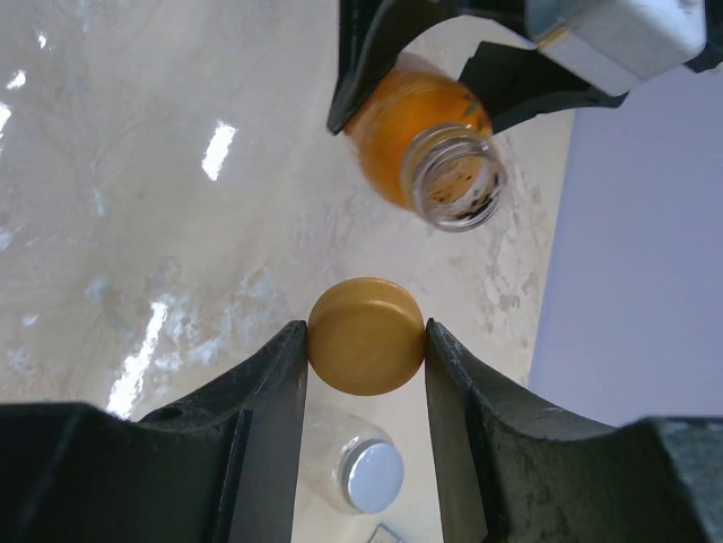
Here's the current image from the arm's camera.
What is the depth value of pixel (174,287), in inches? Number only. 15
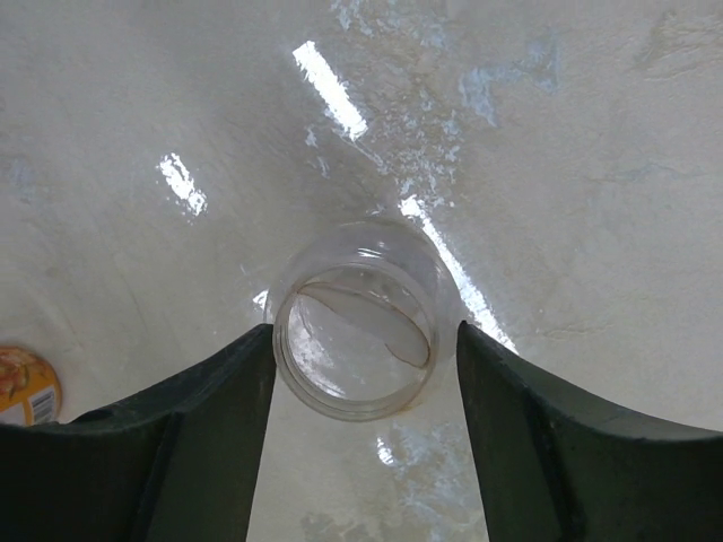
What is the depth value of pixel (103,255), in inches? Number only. 10
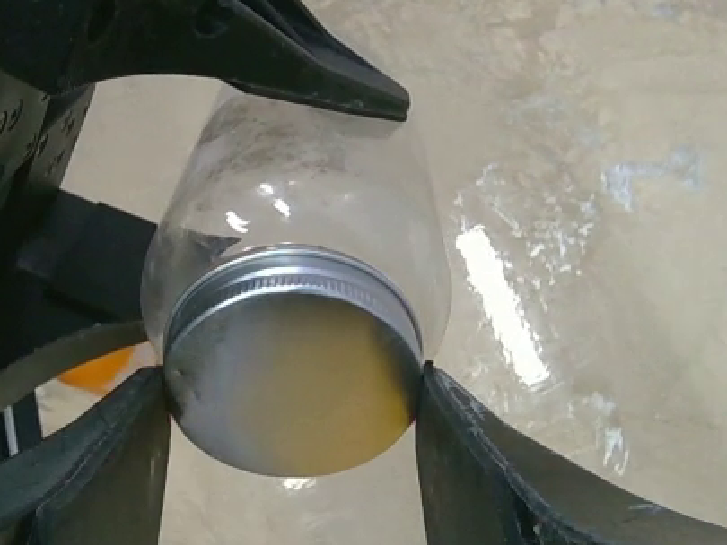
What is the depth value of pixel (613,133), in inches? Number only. 18
